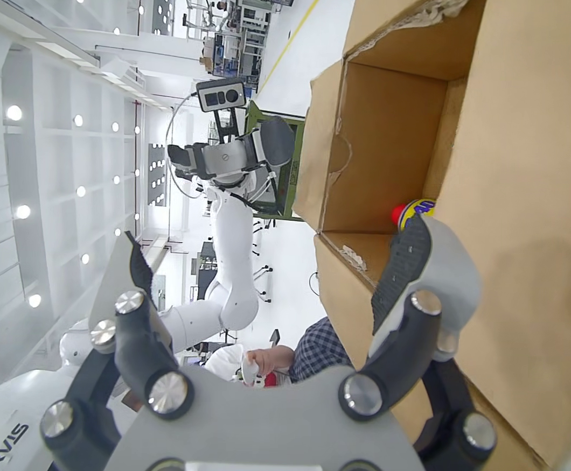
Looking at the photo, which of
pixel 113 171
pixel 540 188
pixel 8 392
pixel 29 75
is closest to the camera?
pixel 540 188

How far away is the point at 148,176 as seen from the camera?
6.120 m

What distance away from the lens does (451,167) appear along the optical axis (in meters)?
0.166

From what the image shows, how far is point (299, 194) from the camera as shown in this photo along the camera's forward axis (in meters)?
0.465

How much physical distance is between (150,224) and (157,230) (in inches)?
8.54

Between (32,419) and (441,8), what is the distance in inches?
20.32

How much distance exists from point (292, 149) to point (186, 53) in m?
6.007

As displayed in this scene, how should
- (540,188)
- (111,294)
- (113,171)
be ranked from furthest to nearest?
(113,171), (540,188), (111,294)

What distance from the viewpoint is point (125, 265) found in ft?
0.309

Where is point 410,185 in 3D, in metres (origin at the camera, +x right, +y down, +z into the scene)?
(0.178, -0.071, 0.369)

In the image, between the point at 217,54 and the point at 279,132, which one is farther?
the point at 217,54

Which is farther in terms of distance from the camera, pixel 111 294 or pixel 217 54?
pixel 217 54

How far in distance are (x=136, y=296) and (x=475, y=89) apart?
8.07 inches

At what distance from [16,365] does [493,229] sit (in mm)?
5827

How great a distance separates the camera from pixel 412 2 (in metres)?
0.175

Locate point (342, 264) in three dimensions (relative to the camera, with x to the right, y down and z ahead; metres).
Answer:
(0.061, 0.033, 0.293)

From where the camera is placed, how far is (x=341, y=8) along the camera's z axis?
1.999 metres

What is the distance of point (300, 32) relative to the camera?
306.5 cm

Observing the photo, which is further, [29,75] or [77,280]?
[77,280]

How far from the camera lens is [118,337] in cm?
7.0

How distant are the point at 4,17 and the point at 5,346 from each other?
14.479 feet

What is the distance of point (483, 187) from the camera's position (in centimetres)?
14.3

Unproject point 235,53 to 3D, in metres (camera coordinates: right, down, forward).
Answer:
(-1.059, -3.759, 4.949)
